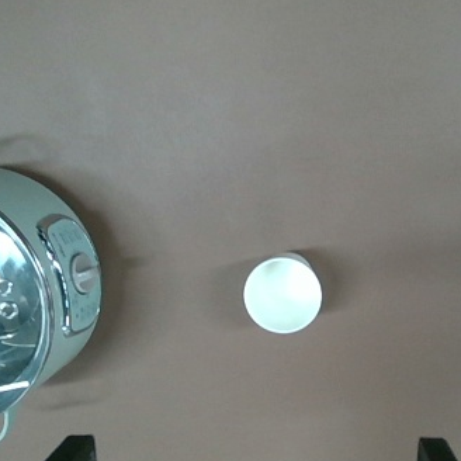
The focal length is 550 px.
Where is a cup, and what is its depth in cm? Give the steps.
Position in the image: (283, 294)
Endpoints: (264, 260), (300, 331)
Apparent size = sqrt((300 - 264)**2 + (331 - 260)**2) = 80 px
Actual size ~ 8.0 cm
Distance = focal length * actual size / apparent size = 550 * 8.0 / 80 = 55.0 cm
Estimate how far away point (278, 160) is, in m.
0.595
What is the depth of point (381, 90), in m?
0.574
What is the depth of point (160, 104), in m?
0.588
